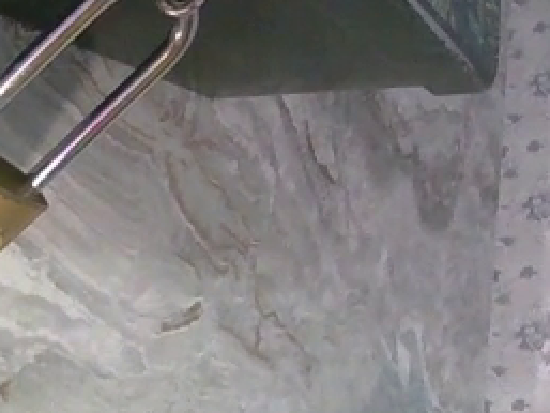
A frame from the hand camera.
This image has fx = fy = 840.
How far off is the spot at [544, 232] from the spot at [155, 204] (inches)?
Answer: 24 inches
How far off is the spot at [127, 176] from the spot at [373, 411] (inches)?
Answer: 9 inches
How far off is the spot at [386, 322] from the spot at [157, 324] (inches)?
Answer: 9 inches
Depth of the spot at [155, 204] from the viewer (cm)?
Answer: 24 centimeters
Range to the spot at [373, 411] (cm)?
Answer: 42 centimeters
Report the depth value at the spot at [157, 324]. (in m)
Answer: 0.24 meters
